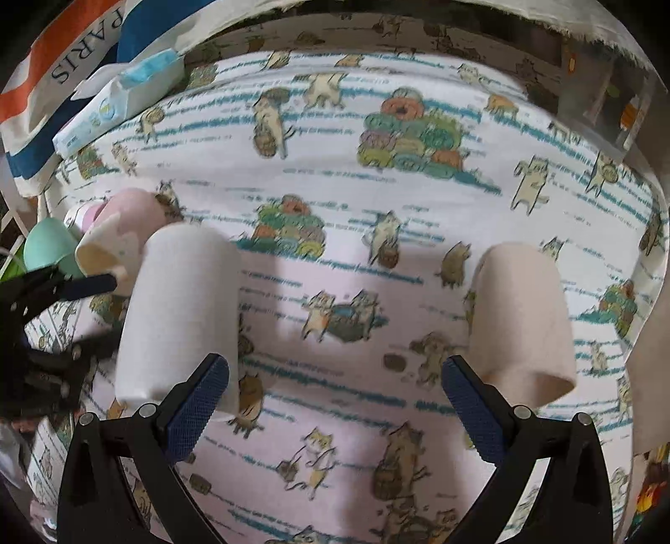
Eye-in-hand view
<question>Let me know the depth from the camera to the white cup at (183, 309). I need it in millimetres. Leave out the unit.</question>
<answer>116</answer>
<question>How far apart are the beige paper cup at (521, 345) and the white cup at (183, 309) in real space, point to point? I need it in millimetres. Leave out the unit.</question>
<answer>180</answer>
